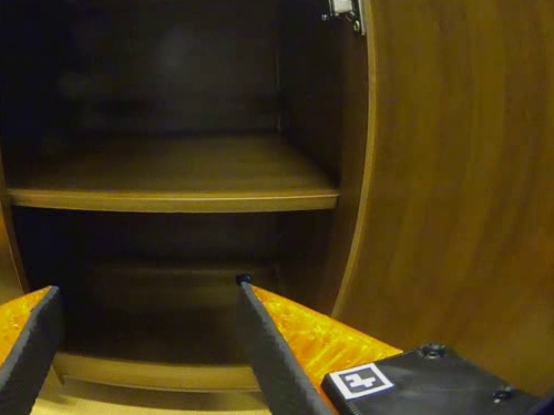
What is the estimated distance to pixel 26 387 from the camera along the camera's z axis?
0.264ft

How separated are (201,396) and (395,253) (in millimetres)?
426

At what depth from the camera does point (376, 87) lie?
223 millimetres

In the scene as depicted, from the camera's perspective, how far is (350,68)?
250 mm

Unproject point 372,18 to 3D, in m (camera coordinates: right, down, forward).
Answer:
(0.075, -0.133, 0.203)

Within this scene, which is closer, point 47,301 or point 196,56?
point 47,301

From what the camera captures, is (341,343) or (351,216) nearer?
(341,343)

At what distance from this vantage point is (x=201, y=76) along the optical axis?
1.812 feet

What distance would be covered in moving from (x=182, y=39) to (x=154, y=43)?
0.160 feet

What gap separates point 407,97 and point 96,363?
16.19 inches

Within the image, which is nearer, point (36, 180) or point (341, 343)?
point (341, 343)

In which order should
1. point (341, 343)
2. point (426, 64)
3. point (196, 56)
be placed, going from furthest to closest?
point (196, 56), point (426, 64), point (341, 343)

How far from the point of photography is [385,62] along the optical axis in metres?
0.208

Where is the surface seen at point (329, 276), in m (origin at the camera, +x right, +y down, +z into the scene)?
(0.051, 0.071, 0.322)

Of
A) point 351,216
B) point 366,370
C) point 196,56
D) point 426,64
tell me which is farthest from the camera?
point 196,56

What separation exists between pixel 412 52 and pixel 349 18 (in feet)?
0.238

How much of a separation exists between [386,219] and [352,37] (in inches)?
5.75

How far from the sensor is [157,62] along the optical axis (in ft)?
1.712

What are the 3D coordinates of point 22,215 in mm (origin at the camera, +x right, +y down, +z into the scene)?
(-227, 17, 265)

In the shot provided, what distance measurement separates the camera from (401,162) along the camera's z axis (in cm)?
21.4

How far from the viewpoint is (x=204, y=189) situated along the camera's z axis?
0.284 metres

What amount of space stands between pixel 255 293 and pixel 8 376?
0.103 metres

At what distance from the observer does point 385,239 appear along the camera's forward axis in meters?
0.240
